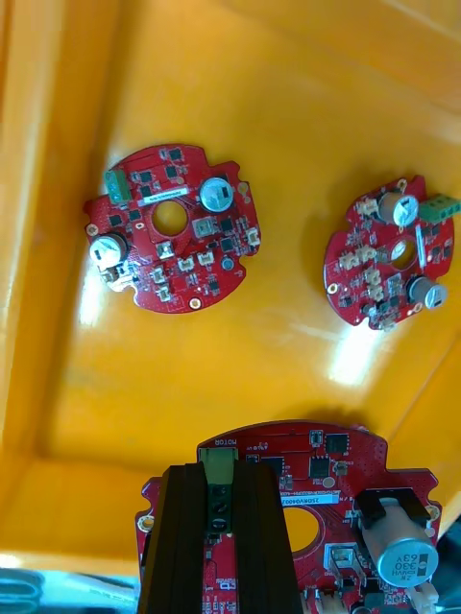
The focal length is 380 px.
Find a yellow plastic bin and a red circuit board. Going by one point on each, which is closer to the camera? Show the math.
Yellow plastic bin: pixel (88, 395), depth: about 25.5 cm
Red circuit board: pixel (178, 174), depth: about 19.6 cm
Compare the depths: 19.6 < 25.5
Answer: red circuit board
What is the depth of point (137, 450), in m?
0.28
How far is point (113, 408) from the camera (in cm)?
26.2
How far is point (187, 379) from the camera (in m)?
0.26
